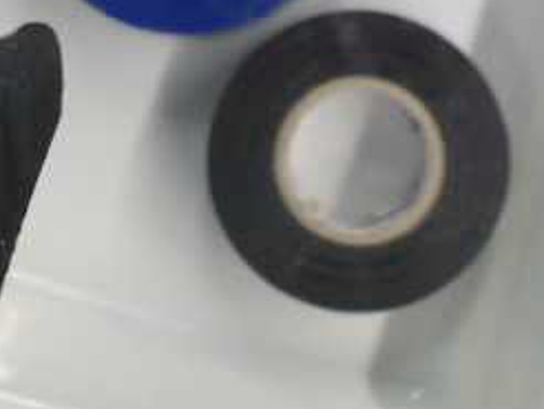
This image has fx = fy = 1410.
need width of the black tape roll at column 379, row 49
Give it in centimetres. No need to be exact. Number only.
6

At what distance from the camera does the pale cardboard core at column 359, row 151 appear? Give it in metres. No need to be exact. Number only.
0.32

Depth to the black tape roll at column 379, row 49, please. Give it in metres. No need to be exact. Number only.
0.31

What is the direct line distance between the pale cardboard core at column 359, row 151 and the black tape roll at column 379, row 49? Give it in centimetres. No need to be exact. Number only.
3

